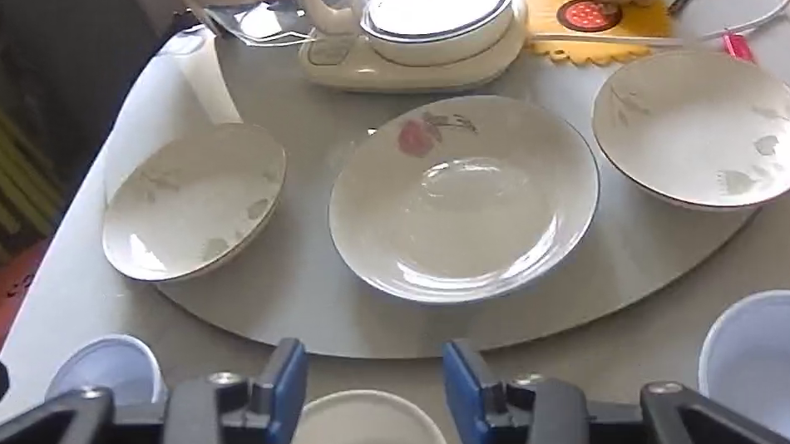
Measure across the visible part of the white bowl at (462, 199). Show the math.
Actual size ≈ 20.0 cm
Edge pixels: (332, 238), (595, 161)
Apparent size = √((595 − 332)² + (238 − 161)²) = 274 px
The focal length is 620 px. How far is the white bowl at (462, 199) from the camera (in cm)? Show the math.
Distance from the camera = focal length × actual size ÷ apparent size = 620 × 20.0 ÷ 274 = 45.3 cm
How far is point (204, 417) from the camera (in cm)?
8.1
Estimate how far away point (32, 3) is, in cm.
154.7
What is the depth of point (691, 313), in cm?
37.8
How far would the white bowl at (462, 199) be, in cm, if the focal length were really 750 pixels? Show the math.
Distance from the camera = focal length × actual size ÷ apparent size = 750 × 20.0 ÷ 274 = 54.7 cm
